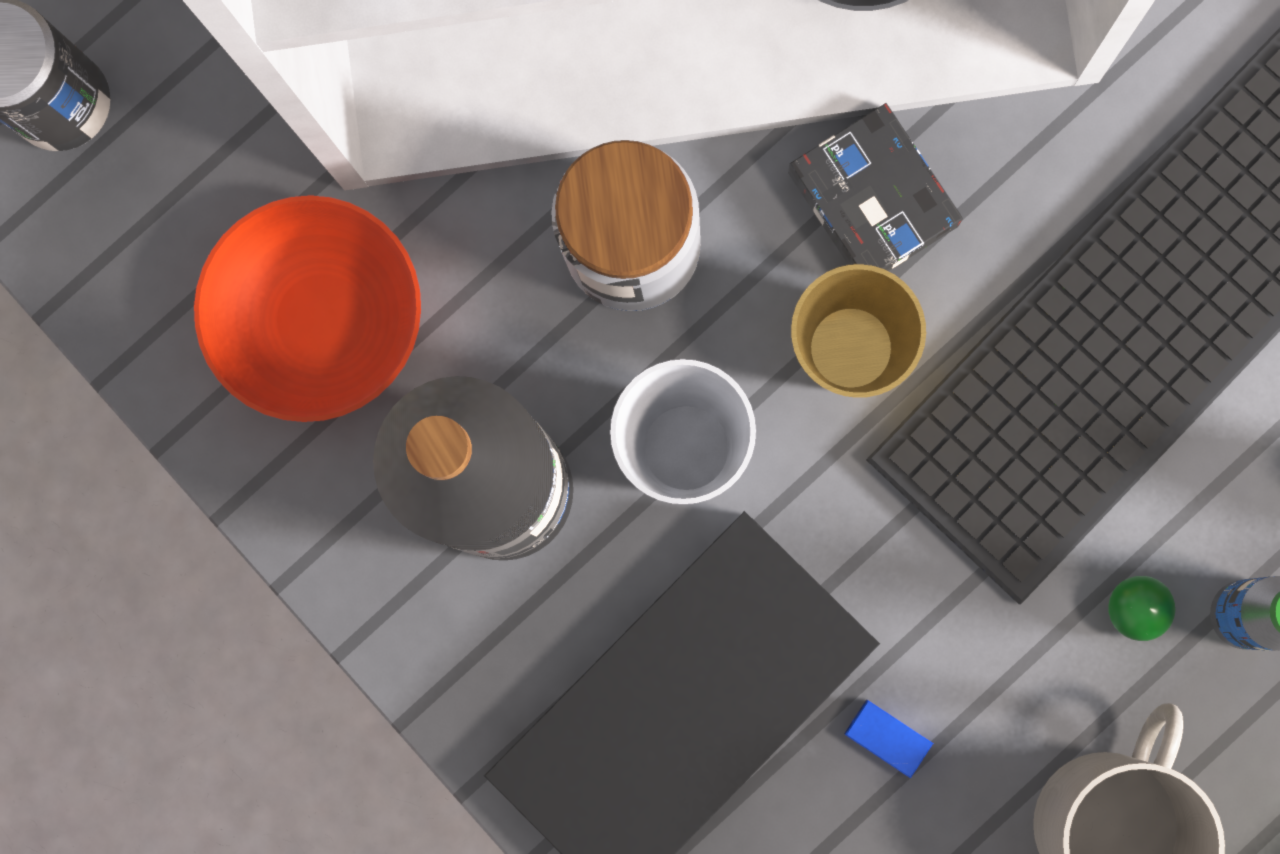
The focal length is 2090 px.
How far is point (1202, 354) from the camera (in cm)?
129.1
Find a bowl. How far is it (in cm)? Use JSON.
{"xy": [307, 308], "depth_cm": 132.9}
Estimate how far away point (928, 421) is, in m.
1.293
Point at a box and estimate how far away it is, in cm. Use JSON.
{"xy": [875, 192], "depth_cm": 129.6}
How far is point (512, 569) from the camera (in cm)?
131.1
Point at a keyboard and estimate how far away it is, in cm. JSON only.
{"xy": [1108, 347], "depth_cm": 129.3}
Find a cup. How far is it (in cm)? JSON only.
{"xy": [858, 331], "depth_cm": 131.4}
